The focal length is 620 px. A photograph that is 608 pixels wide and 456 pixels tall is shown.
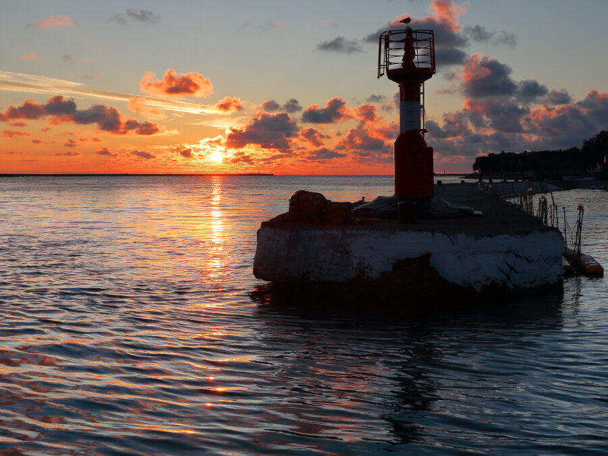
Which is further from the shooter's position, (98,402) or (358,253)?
(358,253)

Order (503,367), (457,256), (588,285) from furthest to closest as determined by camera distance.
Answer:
(588,285)
(457,256)
(503,367)

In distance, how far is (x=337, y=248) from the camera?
51.6 feet

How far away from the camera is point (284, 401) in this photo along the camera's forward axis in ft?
27.1

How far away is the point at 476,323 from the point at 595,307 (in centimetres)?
375

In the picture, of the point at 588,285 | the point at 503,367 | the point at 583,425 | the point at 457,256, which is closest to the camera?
the point at 583,425

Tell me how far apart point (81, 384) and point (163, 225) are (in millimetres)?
35471

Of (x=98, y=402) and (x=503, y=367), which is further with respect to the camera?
(x=503, y=367)

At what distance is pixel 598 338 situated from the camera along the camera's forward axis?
1171cm

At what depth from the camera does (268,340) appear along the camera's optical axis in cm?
1206

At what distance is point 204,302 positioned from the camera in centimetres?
1610

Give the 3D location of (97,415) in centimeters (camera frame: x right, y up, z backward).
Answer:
(-249, -227, -768)

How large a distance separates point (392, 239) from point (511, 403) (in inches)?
292

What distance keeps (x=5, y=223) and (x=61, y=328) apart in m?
35.4

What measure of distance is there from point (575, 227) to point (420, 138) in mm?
22671

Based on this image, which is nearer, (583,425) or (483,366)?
(583,425)

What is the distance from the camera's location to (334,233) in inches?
618

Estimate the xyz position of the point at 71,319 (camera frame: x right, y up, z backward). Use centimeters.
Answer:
(-505, -200, -1389)

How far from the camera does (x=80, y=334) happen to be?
12.4 meters

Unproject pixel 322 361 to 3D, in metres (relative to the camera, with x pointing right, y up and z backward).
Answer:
(0.32, -2.23, -10.46)

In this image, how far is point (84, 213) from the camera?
58.1 metres

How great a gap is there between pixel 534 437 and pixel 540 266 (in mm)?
9966

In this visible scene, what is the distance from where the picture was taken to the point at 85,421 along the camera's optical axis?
24.6ft
